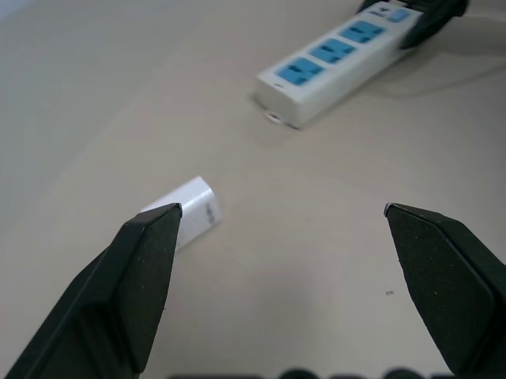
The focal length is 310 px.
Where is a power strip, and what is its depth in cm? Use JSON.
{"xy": [313, 78], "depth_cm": 26.6}
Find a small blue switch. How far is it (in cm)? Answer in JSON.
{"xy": [399, 15], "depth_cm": 29.9}
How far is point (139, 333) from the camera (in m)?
0.068
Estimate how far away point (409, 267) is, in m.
0.089
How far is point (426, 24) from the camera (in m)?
0.270
